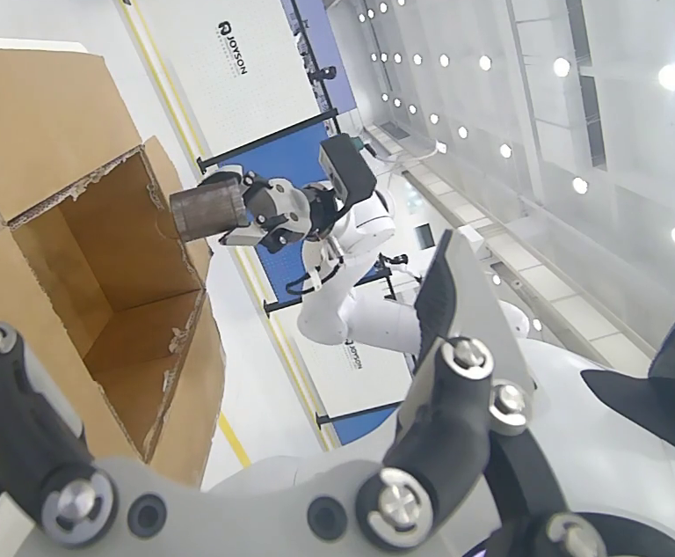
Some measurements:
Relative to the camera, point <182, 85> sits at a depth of 2873 millimeters.
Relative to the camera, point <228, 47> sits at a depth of 2765 millimeters.
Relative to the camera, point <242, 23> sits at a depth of 2694 millimeters.
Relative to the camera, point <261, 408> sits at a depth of 3050 millimeters.
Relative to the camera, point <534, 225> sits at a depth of 6942 millimeters.
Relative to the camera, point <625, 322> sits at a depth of 5984 millimeters.
